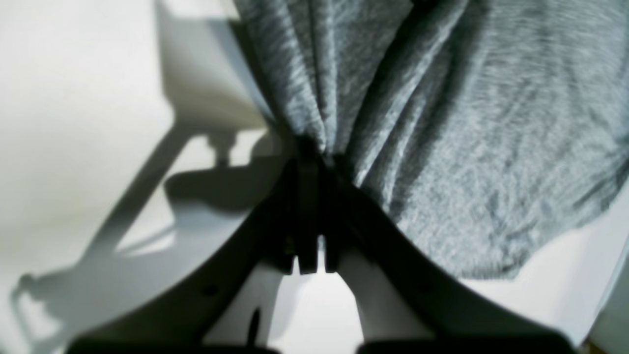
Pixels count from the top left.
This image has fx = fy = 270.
Looking through the camera, the spot at pixel (153, 29) is about 8.6 centimetres away.
Of the spot at pixel (249, 186) and the spot at pixel (152, 40), the one nearer the lens is the spot at pixel (152, 40).
The spot at pixel (249, 186) lies at a distance from the spot at pixel (77, 264) of about 7.3 centimetres.
The estimated distance from the spot at pixel (178, 117) to the spot at pixel (152, 40) is 2.6 centimetres.
The spot at pixel (178, 117) sits 9.9 centimetres from the camera.
The estimated depth of the spot at pixel (369, 65) from the camera is 11.4 centimetres.
